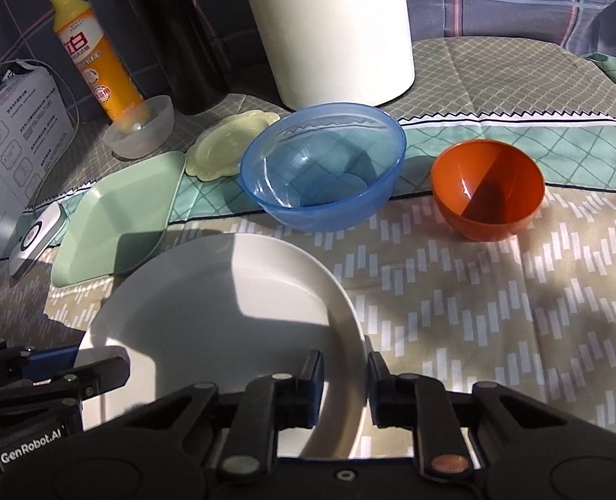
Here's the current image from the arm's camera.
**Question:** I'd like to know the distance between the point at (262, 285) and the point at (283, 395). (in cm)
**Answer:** 10.9 centimetres.

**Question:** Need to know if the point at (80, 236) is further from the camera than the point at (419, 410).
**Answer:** Yes.

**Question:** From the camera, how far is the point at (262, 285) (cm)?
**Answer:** 20.0 centimetres.

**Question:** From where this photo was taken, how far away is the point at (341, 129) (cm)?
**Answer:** 26.8 centimetres.

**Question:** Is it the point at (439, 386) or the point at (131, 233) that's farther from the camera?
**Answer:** The point at (131, 233).

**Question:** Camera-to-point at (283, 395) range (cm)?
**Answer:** 9.4 centimetres.

